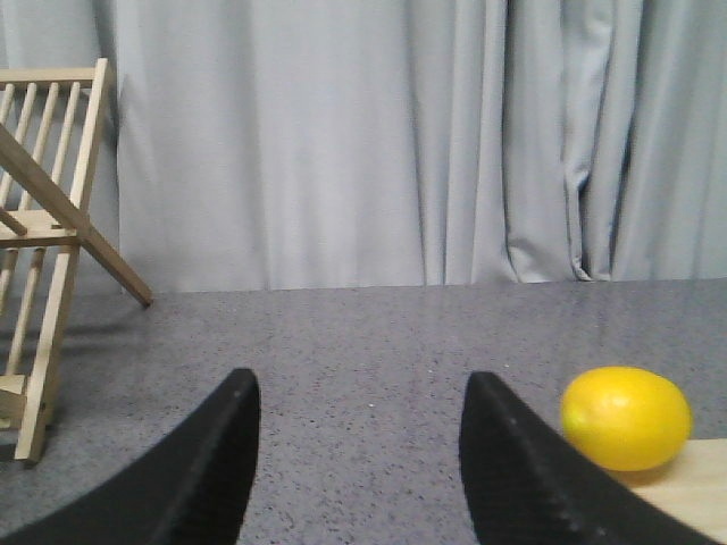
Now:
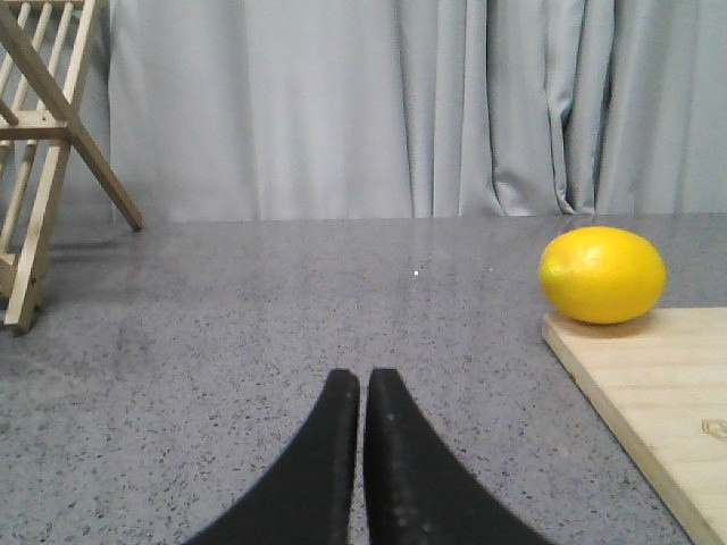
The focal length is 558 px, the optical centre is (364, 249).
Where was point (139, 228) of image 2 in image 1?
[148, 304]
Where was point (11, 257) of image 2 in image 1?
[20, 380]
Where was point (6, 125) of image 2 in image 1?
[14, 236]
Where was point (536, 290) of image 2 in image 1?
[555, 398]
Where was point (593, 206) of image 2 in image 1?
[609, 272]
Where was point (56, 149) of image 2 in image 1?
[65, 256]
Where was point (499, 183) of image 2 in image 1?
[513, 248]
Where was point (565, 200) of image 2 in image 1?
[580, 267]
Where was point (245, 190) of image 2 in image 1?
[255, 259]
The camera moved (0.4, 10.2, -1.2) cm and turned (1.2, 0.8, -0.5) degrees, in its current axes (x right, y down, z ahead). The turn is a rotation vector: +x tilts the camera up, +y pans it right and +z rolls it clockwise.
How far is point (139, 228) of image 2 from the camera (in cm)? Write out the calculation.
Same point in image 1: (148, 304)
Lens distortion: small
Without the rotation = (148, 304) rotated by (-1.2, -0.8, 0.5) degrees = (138, 314)
Disparity in y = 314 - 228 = 86 px
Pixels from centre = 314 - 249 = 65 px
Depth = (focal length · move down - pixels from centre · move ahead) / disparity = (558 · 10.2 - 65 · (-1.2)) / 86 = (5691.6 - (-78)) / 86 = 5769.6 / 86 = 67.1 cm
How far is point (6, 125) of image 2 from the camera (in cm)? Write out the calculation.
Same point in image 1: (14, 236)
Lens distortion: small
Without the rotation = (14, 236) rotated by (-1.2, -0.8, 0.5) degrees = (3, 245)
Disparity in y = 245 - 125 = 120 px
Pixels from centre = 245 - 249 = -4 px
Depth = (focal length · move down - pixels from centre · move ahead) / disparity = (558 · 10.2 - (-4) · (-1.2)) / 120 = (5691.6 - 4.8) / 120 = 5686.8 / 120 = 47.4 cm
